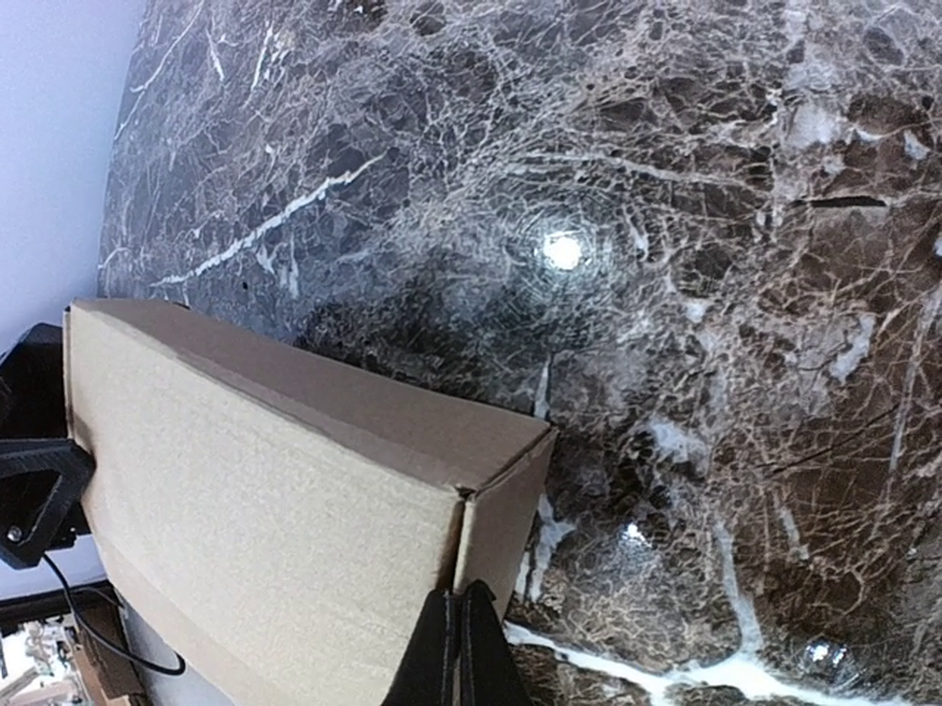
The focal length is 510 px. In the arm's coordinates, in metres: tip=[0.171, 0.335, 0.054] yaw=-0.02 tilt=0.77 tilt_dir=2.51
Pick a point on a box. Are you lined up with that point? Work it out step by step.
Box: at (283, 499)
Where the gripper would land if lowered vertically: (564, 540)
Offset right in the image: about -0.039 m
Offset up in the image: about 0.018 m
Image right, in the arm's axes = (cos(yaw), sin(yaw)) = (cos(-0.02), sin(-0.02)) = (1.000, -0.020)
Image up, in the arm's axes = (-sin(yaw), cos(yaw)) = (0.020, 1.000)
Move = offset right * image right + offset up * image up = -0.039 * (1.000, -0.020) + 0.018 * (0.020, 1.000) = (-0.039, 0.019) m
Goal = tip + move = (0.171, 0.335) + (-0.039, 0.019) = (0.132, 0.354) m
Distance to move = sqrt((-0.039)^2 + 0.019^2) = 0.043 m
Lined up (within 0.02 m)? 0.043 >= 0.02, so no
